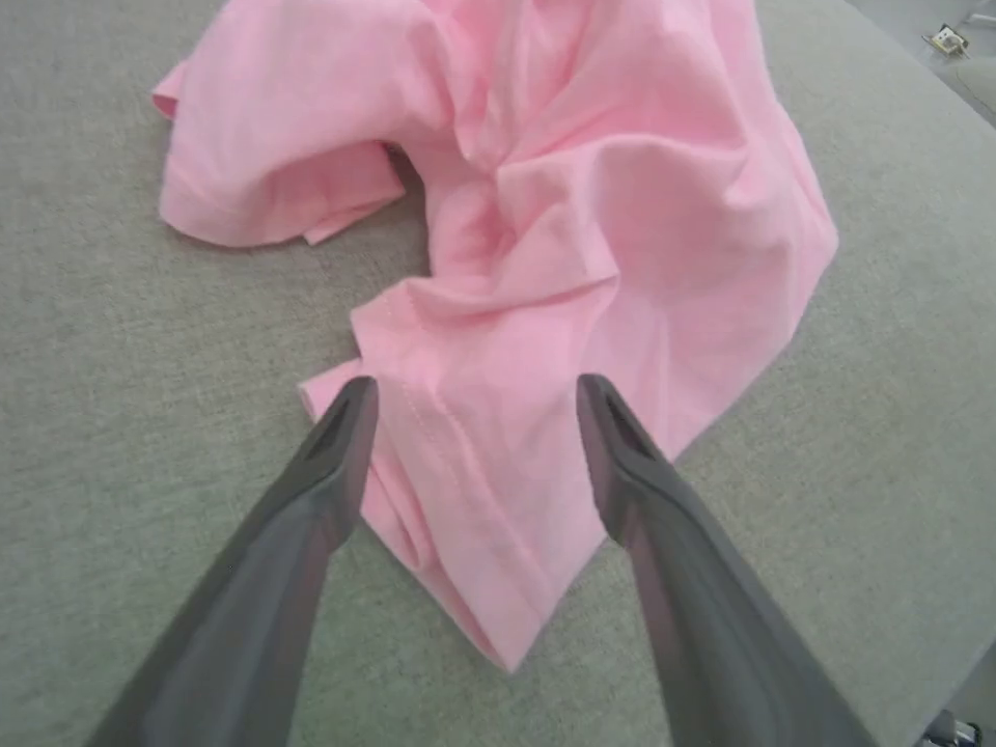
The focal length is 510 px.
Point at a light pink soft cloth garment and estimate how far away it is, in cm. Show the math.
Position in the image: (585, 120)
Endpoints: (358, 343), (765, 71)
Span in pixels = sqrt((765 - 358)^2 + (343 - 71)^2) = 490 px
Real span ≈ 15.4 cm
Distance = focal length * real span / span in pixels = 510 * 15.4 / 490 = 16.0 cm
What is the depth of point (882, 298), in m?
0.232
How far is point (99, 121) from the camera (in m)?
0.177
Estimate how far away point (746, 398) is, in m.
0.187
